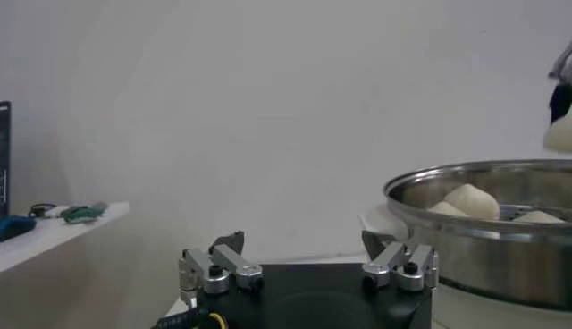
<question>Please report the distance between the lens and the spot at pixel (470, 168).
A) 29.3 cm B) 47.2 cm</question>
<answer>B)</answer>
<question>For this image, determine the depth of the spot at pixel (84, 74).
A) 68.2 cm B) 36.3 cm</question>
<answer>A)</answer>
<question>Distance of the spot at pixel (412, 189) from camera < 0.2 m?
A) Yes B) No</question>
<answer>B)</answer>
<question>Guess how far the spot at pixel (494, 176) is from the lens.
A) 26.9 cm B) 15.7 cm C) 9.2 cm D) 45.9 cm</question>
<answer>D)</answer>
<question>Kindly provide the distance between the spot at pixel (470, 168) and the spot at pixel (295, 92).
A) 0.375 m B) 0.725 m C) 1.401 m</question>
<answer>A)</answer>
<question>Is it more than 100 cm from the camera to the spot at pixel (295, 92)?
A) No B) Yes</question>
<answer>A)</answer>
